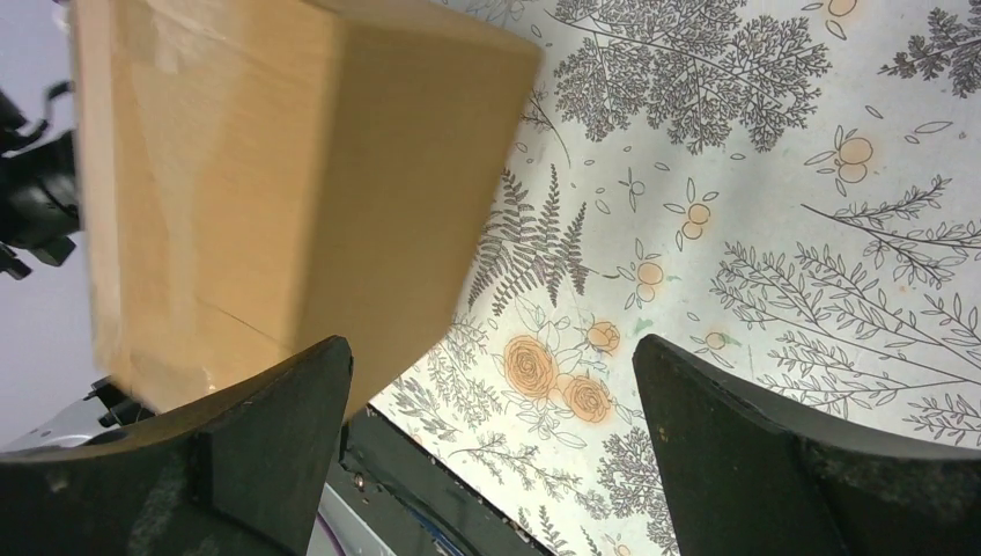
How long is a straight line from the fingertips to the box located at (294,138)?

3.3 inches.

